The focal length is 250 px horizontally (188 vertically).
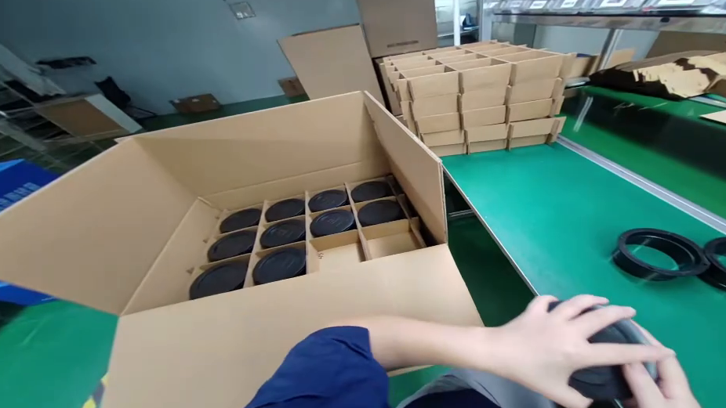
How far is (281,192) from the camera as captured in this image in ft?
2.92

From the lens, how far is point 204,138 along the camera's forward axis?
2.449 ft

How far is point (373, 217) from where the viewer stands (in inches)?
27.61

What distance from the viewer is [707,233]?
342 mm

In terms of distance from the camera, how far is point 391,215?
69.4 cm

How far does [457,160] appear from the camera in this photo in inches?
31.17

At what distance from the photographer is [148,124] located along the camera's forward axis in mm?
6257

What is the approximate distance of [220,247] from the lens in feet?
2.44

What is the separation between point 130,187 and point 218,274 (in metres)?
0.37

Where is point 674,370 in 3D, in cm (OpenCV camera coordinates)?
(28.8, 20.8, 16.0)

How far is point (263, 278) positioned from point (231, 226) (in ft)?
1.09

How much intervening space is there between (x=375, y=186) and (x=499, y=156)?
421 millimetres

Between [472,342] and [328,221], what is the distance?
21.52 inches

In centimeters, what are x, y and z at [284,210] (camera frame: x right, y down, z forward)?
(-22.6, 2.8, 83.6)

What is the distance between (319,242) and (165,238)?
44.0 cm

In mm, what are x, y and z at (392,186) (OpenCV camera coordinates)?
(96, -70, 776)

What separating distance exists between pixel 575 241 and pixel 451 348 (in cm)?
40.2

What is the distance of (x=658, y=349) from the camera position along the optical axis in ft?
0.56
